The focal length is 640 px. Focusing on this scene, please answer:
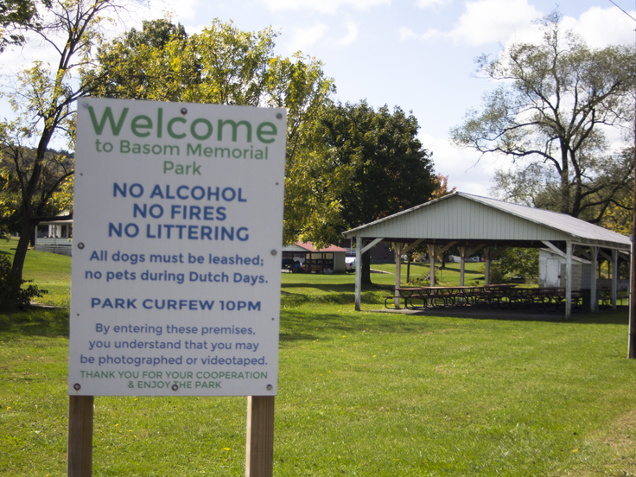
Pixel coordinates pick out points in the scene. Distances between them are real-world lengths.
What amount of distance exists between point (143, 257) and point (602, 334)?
51.8 feet

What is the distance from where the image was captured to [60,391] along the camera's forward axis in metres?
8.12

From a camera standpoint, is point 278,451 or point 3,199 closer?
point 278,451

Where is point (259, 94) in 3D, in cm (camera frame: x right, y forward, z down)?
(-211, 2336, -520)

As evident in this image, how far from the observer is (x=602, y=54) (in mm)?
37669

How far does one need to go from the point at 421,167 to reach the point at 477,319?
24420mm

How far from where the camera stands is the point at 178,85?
20.9m

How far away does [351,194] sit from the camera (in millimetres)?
42776

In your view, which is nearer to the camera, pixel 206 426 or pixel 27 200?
pixel 206 426

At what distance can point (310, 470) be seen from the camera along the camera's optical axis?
17.6 ft

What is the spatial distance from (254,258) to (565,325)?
1789cm

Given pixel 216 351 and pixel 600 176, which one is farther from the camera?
pixel 600 176

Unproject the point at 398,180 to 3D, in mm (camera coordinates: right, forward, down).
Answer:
(5424, 43132, -3912)

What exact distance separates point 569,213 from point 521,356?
32.0m

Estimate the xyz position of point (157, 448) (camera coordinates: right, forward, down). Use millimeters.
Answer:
(-1453, 5847, 1900)

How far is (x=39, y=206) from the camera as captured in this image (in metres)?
20.9

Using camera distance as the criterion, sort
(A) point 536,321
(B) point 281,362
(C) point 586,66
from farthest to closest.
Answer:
1. (C) point 586,66
2. (A) point 536,321
3. (B) point 281,362

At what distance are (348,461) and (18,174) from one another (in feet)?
58.8

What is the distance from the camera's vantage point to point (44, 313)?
59.7 feet

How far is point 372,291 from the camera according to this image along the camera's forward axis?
36.0 m

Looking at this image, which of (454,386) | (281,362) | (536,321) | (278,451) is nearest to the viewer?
(278,451)

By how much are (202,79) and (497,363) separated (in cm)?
1551

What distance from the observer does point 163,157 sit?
10.4 ft
